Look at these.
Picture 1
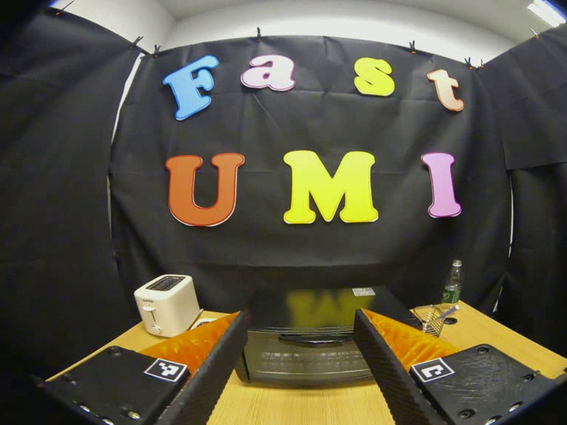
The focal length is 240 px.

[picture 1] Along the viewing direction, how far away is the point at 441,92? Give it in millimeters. It's roughly 749 millimeters from the lens.
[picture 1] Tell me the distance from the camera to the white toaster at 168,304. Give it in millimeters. Its depth is about 486 millimeters.
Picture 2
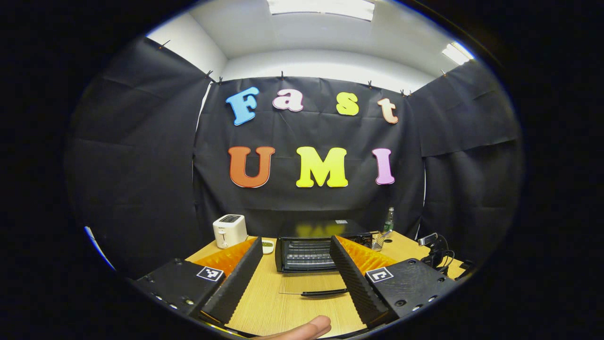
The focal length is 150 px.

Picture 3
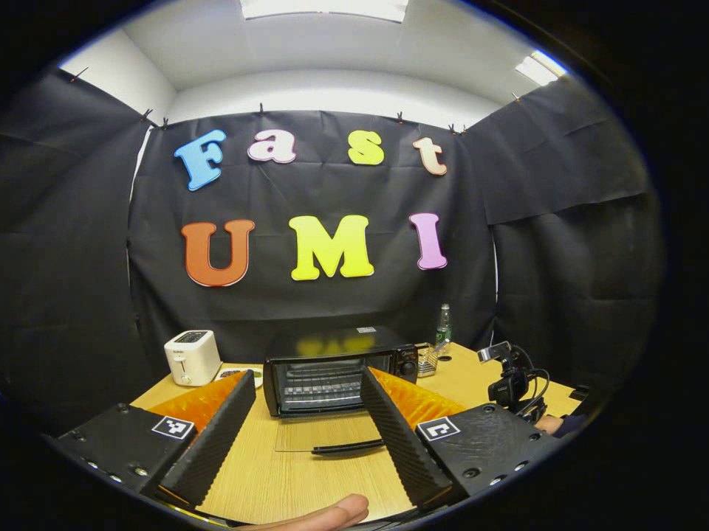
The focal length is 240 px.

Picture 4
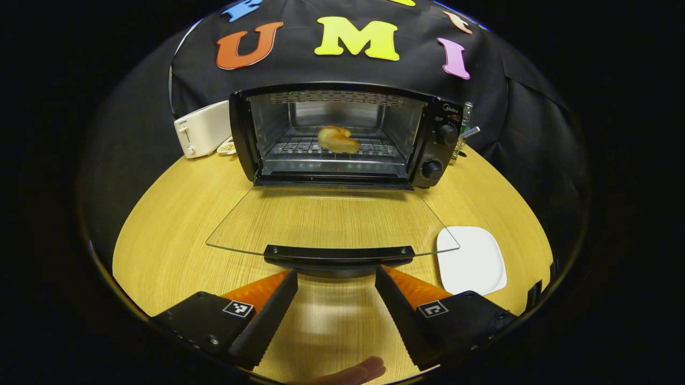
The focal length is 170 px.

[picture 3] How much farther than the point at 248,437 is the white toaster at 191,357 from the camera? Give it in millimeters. 148 millimeters more distance.
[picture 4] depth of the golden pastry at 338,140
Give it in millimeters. It's roughly 257 millimeters from the lens.
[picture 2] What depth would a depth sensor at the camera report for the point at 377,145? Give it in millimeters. Roughly 946 millimeters from the viewpoint.
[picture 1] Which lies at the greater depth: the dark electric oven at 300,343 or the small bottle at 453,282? The small bottle is more distant.
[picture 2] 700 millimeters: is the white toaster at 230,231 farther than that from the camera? no
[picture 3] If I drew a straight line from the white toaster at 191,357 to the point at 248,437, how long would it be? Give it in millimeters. 294 millimeters
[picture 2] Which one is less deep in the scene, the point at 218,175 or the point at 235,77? The point at 218,175, by the look of it.
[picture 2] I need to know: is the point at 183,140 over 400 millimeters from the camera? yes
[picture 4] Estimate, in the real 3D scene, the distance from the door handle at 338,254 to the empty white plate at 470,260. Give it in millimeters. My estimate is 191 millimeters.
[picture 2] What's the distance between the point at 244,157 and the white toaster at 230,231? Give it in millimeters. ~518 millimeters
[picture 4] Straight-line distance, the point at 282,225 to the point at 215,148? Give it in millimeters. About 373 millimeters apart.
